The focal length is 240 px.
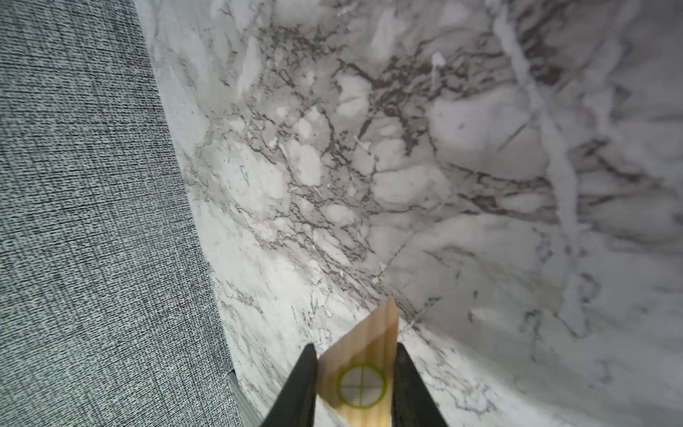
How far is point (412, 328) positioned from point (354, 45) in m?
0.114

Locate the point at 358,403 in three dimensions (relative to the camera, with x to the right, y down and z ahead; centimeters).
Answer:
(0.6, 6.2, 8.3)

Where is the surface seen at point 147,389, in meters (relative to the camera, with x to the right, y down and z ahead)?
(-0.314, 0.267, 0.398)

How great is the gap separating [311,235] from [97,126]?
0.381 metres

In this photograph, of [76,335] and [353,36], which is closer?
[353,36]

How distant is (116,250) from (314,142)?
399 millimetres

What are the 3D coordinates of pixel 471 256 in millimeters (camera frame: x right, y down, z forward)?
(45, 14, 80)

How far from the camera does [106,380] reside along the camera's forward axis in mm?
364

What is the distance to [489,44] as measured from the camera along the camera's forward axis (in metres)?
0.064

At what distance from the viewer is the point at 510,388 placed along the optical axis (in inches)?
3.19

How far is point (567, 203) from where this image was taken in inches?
2.35

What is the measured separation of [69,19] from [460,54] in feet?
1.563

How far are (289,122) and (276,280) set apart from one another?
4.79 inches

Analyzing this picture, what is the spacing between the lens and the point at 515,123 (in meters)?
0.064

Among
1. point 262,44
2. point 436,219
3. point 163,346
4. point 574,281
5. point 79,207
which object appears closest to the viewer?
point 574,281

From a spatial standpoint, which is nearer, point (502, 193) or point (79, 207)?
point (502, 193)

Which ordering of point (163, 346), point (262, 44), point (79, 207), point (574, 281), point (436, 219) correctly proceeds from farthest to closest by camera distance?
point (163, 346) > point (79, 207) > point (262, 44) > point (436, 219) > point (574, 281)

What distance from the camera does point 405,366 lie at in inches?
3.03

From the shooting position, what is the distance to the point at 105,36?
33.8cm

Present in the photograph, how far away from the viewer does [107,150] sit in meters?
0.347

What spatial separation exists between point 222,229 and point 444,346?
0.248 m

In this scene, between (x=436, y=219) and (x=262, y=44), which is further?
(x=262, y=44)

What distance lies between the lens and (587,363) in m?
0.064
